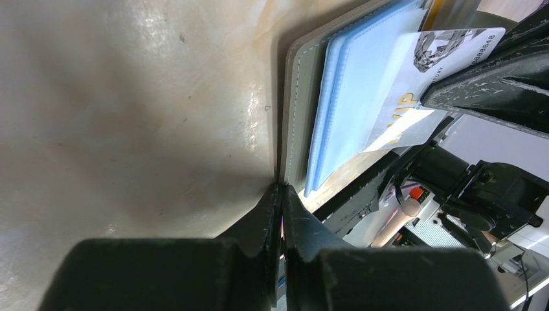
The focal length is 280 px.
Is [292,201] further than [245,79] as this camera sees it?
Yes

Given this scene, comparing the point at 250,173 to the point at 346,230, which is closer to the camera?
the point at 250,173

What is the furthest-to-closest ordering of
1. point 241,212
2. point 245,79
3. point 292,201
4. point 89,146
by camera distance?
point 241,212
point 292,201
point 245,79
point 89,146

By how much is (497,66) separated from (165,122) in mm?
151

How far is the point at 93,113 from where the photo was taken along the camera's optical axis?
6.1 centimetres

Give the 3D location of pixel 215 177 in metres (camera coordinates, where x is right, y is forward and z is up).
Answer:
(-0.024, 0.108, -0.009)

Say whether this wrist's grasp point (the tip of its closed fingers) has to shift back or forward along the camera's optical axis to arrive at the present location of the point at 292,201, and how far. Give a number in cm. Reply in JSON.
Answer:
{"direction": "back", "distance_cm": 3.6}

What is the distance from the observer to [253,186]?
0.13 meters

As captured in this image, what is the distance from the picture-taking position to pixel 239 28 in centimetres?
7.4

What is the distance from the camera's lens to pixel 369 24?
9.9 centimetres

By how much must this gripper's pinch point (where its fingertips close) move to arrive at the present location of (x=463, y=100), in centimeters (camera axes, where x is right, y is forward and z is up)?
(10.0, 0.1, 4.9)

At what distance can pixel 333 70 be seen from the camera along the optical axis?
10.0 cm

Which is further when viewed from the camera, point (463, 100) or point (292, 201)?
point (463, 100)

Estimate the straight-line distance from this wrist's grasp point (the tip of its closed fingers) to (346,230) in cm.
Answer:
25.8

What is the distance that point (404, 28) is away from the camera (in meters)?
0.12

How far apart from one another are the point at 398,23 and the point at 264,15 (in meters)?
0.07

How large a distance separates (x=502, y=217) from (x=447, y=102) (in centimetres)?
27.1

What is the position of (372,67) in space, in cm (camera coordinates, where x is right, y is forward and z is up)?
(3.9, 11.7, 3.7)

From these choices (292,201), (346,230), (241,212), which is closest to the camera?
(292,201)

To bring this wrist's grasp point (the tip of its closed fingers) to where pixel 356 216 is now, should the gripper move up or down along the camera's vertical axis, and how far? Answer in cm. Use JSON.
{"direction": "down", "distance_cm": 6.1}

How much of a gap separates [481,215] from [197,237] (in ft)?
1.18

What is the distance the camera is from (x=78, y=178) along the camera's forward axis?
6.8 cm

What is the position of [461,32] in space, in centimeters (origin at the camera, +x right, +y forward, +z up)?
(8.2, 12.4, 5.5)

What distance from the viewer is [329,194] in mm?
236

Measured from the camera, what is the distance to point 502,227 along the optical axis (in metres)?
0.34
